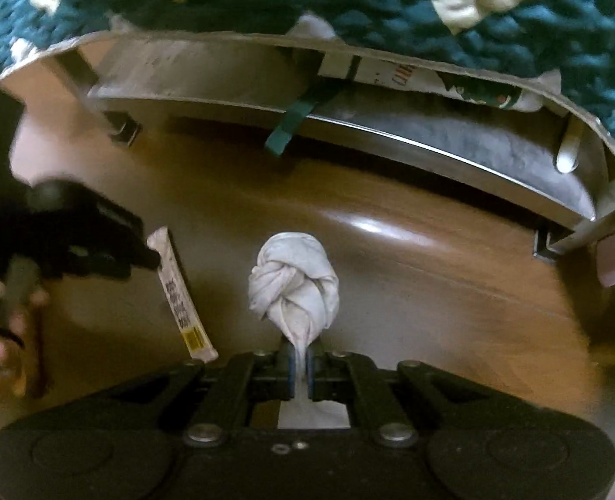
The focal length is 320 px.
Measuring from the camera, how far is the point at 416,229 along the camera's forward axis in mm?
334

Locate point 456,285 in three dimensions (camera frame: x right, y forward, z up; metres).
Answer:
(0.157, 0.315, -0.036)

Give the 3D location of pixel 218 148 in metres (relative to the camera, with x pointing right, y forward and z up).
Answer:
(-0.109, 0.378, 0.126)

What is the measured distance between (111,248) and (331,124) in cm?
18.8

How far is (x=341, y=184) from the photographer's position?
35.4cm

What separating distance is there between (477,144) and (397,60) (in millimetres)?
119

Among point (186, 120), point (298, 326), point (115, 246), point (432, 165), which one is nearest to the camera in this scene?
point (298, 326)

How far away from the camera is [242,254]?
33.9cm

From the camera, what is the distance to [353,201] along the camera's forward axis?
0.35 meters

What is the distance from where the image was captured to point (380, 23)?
0.13m

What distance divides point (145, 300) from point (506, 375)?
0.41 metres

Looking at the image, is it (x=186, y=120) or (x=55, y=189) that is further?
(x=186, y=120)

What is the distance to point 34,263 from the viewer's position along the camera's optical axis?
0.480ft

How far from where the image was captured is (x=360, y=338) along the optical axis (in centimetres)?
30.8

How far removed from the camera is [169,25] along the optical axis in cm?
15.6

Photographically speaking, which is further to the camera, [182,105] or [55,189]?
[182,105]

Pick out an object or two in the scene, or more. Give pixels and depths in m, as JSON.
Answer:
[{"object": "knotted tissue", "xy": [292, 278], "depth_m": 0.128}]

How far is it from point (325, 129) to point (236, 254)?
0.527 feet
